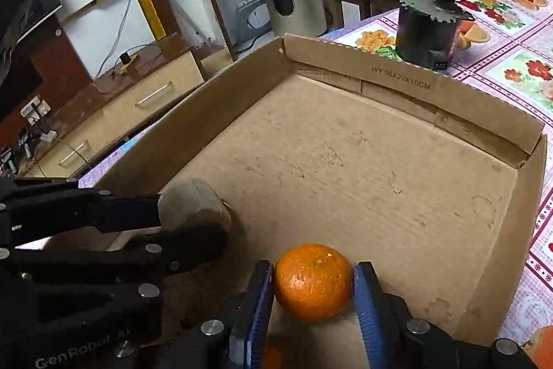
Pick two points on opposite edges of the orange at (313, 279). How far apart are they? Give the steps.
Real size: about 3.1 cm
Edges: (313, 243), (313, 320)
Size in the image = 320 - 243 = 77 px
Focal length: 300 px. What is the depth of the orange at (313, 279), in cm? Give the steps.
Depth = focal length * real size / size in the image = 300 * 3.1 / 77 = 12.1 cm
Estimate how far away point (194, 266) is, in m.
0.127
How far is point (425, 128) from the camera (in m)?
0.192
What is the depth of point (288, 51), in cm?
22.5
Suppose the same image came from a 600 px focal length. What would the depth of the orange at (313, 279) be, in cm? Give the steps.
Depth = focal length * real size / size in the image = 600 * 3.1 / 77 = 24.2 cm
